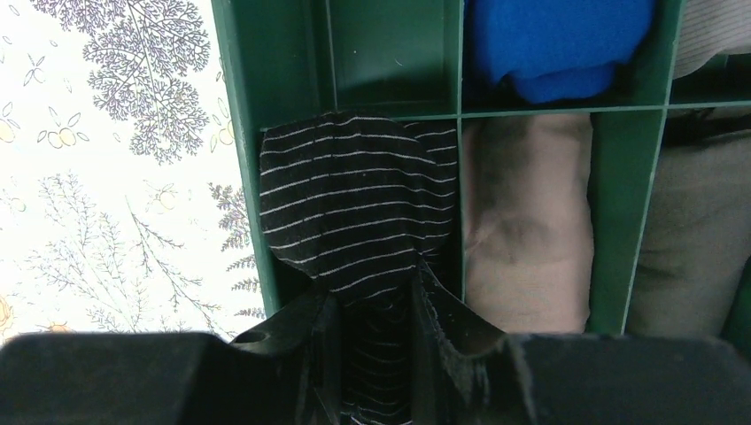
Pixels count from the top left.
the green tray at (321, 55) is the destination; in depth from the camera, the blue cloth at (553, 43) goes farther
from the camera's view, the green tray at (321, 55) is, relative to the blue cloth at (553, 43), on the left.
